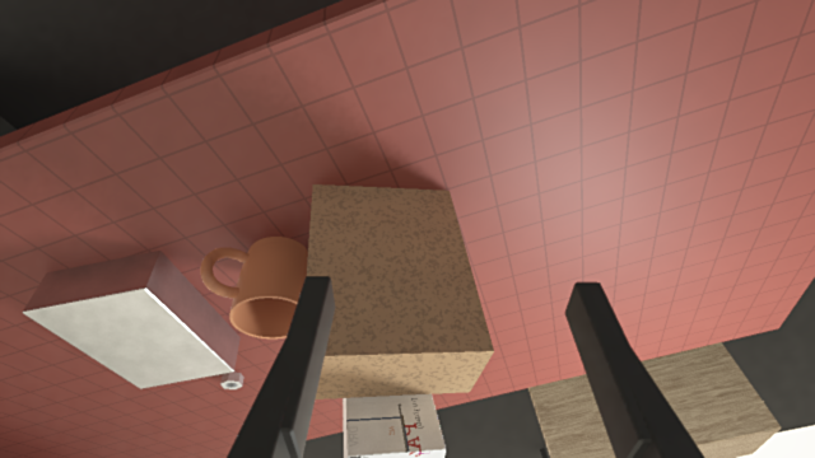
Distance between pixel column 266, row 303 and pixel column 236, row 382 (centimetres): 23.7
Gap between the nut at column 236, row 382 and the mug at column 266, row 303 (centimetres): 23.1
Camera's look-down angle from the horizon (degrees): 44
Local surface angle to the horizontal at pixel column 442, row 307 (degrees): 90
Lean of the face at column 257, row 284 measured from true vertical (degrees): 1
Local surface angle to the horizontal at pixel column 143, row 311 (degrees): 0
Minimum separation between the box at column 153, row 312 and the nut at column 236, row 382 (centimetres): 8.1
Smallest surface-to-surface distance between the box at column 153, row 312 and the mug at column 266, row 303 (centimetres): 5.7
